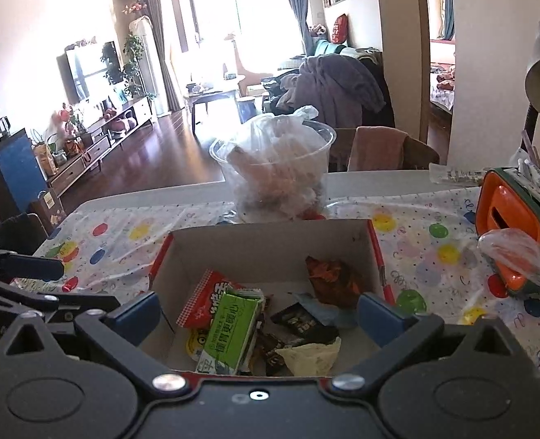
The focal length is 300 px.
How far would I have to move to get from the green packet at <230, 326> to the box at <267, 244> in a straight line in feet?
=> 0.5 ft
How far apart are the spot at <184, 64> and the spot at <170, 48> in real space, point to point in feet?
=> 1.2 ft
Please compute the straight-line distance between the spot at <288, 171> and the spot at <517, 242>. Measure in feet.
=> 1.2 ft
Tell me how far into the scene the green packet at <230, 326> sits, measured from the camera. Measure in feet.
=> 1.0 ft
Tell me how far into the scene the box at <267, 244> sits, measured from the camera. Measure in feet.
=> 1.4 ft
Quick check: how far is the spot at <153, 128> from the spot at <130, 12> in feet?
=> 6.8 ft
